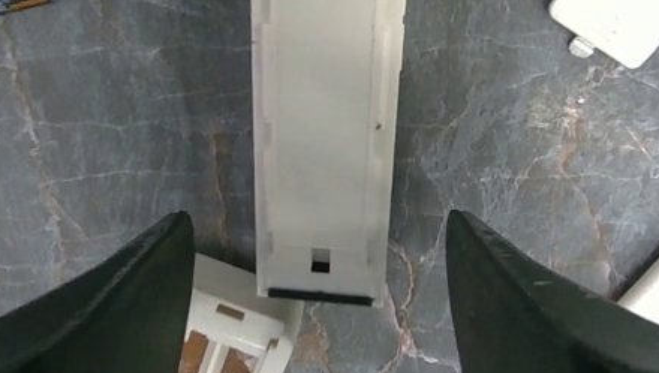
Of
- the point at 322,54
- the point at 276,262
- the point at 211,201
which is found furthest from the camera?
the point at 211,201

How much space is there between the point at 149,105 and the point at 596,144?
0.349 ft

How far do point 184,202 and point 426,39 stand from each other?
0.244 ft

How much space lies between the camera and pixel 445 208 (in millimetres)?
161

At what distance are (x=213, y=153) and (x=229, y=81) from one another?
2.0 cm

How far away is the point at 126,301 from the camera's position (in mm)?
95

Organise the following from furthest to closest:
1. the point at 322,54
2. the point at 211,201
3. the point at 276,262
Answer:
the point at 211,201 → the point at 276,262 → the point at 322,54

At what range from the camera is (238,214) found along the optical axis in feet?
0.552

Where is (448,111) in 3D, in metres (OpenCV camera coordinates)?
(0.027, -0.017, 0.149)

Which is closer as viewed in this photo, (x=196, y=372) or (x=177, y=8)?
(x=177, y=8)

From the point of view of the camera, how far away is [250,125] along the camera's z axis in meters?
0.156

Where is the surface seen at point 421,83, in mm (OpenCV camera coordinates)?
(21, -24, 147)

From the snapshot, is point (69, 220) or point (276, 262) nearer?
point (276, 262)

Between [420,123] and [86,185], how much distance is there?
8.8 centimetres

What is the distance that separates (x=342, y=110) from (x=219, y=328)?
67 mm

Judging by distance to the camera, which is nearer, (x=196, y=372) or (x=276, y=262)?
(x=276, y=262)

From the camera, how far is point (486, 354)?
11.0cm

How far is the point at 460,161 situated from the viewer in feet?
0.507

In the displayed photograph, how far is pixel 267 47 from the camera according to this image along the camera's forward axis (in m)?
0.122

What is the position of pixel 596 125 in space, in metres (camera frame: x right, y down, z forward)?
(0.061, -0.014, 0.146)

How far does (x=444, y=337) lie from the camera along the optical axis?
17.8 centimetres

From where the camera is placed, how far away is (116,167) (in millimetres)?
166

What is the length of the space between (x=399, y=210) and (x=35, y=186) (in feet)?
0.316
